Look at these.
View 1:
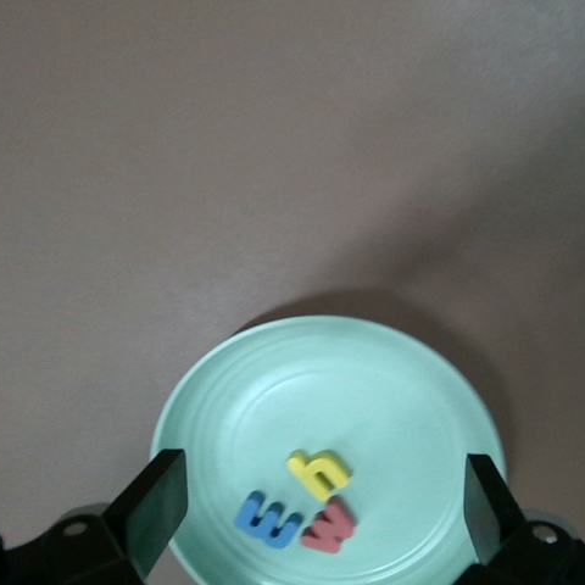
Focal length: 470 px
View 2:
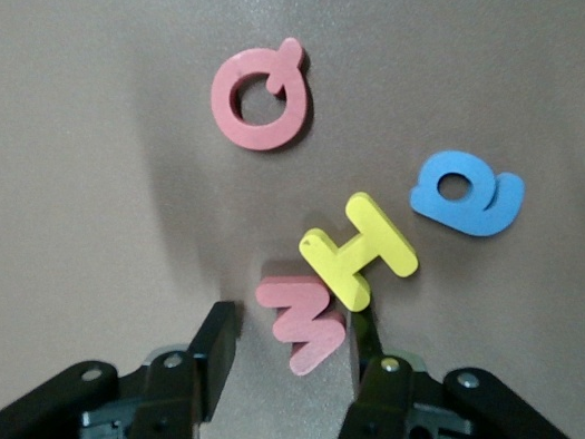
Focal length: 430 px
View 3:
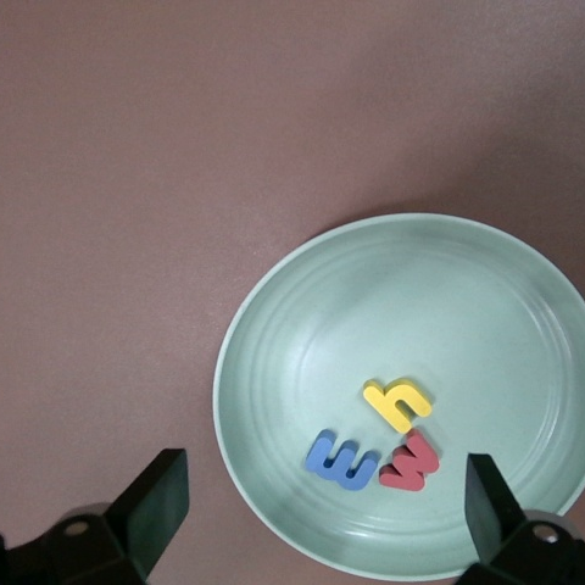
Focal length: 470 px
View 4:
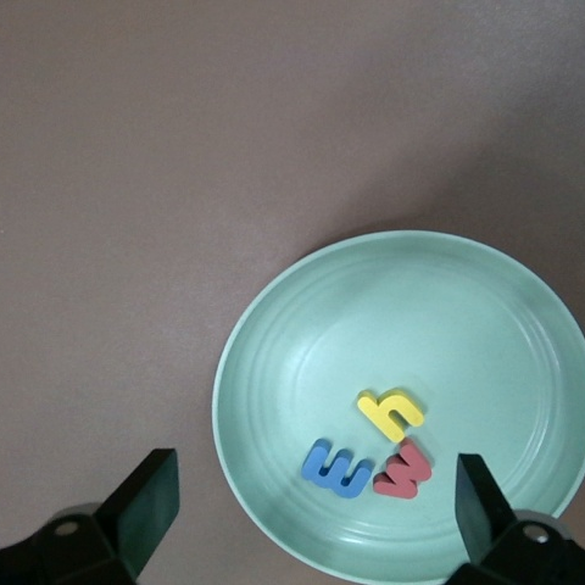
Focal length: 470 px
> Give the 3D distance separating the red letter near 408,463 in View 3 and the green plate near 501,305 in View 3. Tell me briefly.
Somewhere around 10.1 centimetres.
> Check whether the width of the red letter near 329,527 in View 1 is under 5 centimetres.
Yes.
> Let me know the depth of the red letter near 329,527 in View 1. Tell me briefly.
Estimated at 28.8 centimetres.
